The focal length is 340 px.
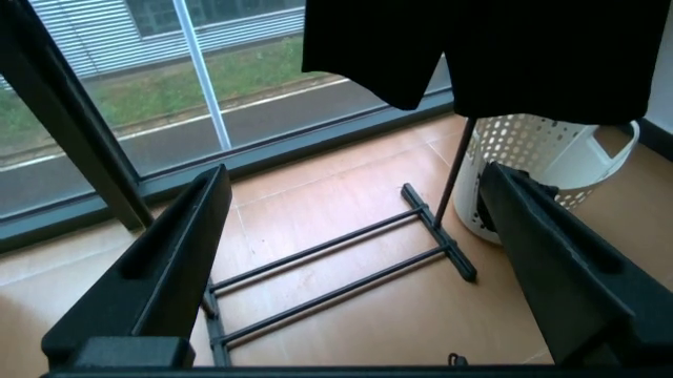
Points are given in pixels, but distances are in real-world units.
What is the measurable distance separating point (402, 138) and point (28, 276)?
4.960 ft

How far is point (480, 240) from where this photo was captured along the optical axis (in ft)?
3.949

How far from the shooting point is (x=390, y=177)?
4.653 feet

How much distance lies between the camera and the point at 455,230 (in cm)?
123.9

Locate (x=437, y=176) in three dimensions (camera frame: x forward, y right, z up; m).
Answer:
(1.419, 0.438, 0.053)

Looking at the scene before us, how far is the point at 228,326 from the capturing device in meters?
0.988

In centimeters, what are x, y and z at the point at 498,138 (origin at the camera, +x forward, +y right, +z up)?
(115.5, 56.5, 17.6)

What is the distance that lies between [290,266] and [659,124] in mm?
1601

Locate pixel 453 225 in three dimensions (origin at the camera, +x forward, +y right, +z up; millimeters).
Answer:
(1253, 445, -130)

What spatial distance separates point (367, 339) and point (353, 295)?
0.452ft

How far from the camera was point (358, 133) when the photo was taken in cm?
152.1

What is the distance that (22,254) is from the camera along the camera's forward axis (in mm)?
1174

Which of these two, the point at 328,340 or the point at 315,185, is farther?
the point at 315,185

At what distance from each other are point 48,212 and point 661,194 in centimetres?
235.3

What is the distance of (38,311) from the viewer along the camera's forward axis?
3.367ft

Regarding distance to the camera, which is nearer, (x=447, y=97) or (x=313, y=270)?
(x=313, y=270)

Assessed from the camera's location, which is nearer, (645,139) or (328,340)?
(328,340)

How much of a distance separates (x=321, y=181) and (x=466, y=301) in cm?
70.0

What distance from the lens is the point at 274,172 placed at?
56.77 inches

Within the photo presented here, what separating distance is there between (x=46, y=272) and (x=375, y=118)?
1356mm

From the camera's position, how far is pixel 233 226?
1246 millimetres
